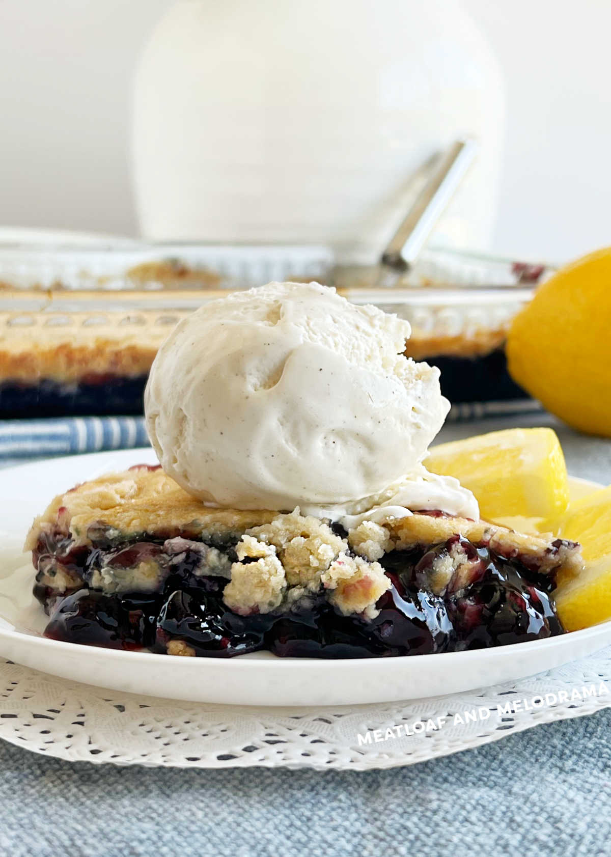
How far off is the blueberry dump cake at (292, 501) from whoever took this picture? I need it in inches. The blueberry dump cake at (292, 501) appears at a camera distance of 11.8 inches.
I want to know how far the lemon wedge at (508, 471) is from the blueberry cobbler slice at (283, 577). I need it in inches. The straight-line distance between the lemon wedge at (508, 471) and the blueberry cobbler slice at (283, 577) is 3.4 inches.
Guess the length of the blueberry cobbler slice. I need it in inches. The longest visible dimension of the blueberry cobbler slice is 4.2 inches.
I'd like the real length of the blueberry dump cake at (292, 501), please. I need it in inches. At its longest, the blueberry dump cake at (292, 501) measures roughly 4.2 inches.
